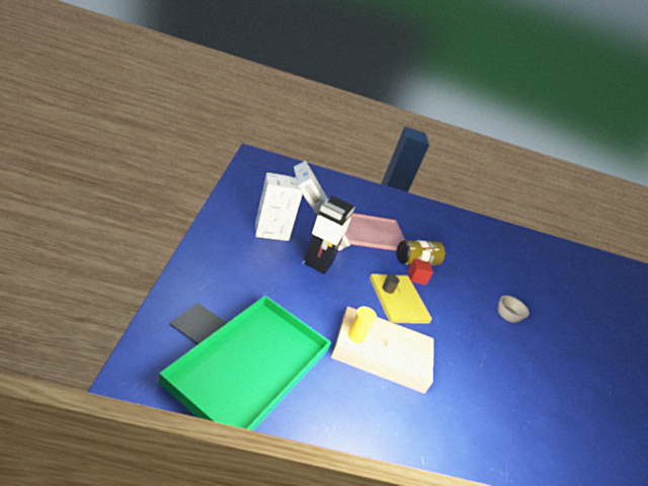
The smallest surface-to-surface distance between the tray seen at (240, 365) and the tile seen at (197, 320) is 1 centimeter.
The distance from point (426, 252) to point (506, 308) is 26 centimeters.
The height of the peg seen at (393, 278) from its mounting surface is 3 centimeters.
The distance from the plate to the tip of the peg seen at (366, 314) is 6 centimeters.
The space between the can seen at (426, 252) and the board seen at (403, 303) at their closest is 5 centimeters.
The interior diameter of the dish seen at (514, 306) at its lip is 7 centimeters.
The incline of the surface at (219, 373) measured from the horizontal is 0°.
